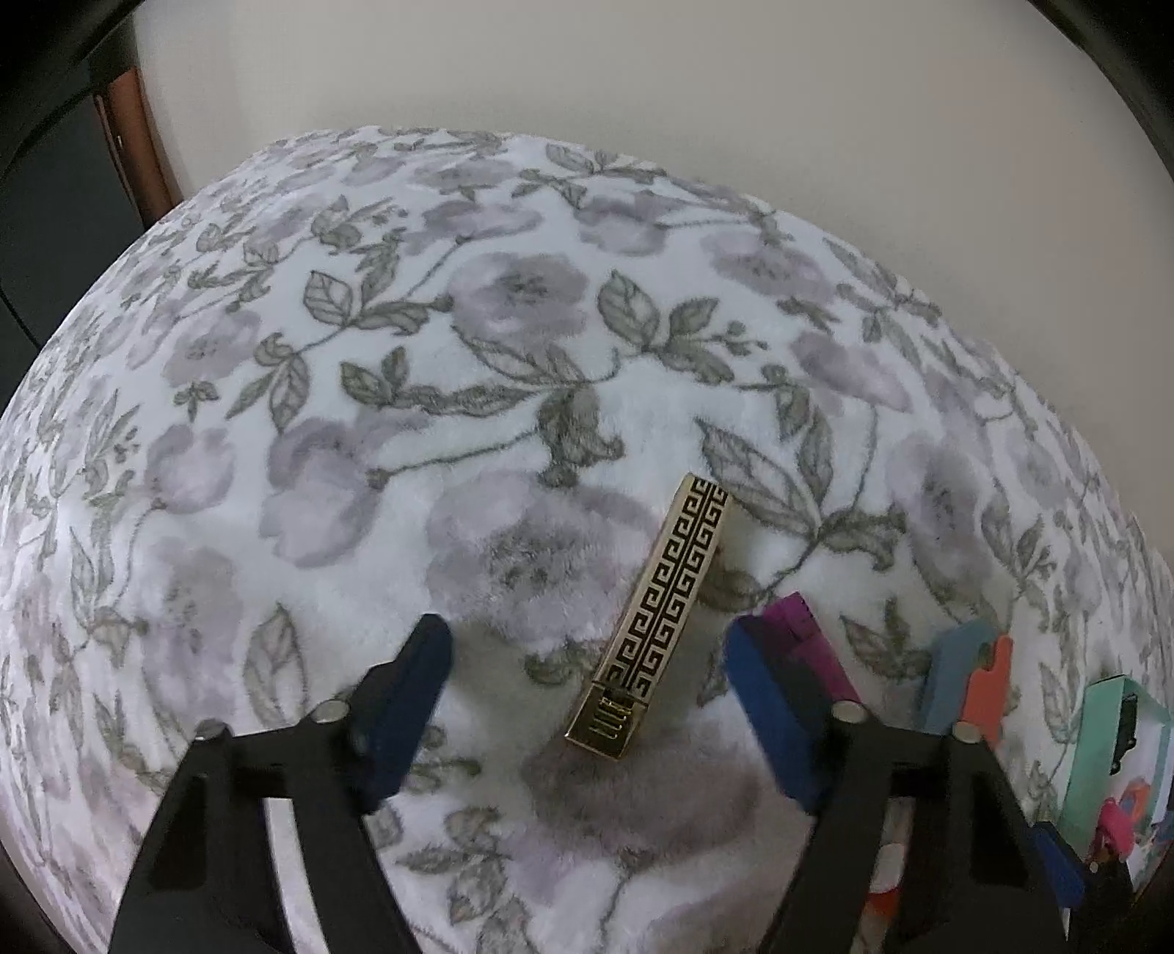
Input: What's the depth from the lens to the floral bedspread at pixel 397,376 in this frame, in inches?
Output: 6.1 in
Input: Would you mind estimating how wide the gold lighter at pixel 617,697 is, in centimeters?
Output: 1.5 cm
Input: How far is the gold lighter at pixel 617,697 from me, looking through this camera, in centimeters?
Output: 9.9 cm
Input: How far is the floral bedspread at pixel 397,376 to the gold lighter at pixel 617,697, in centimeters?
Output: 13.5 cm
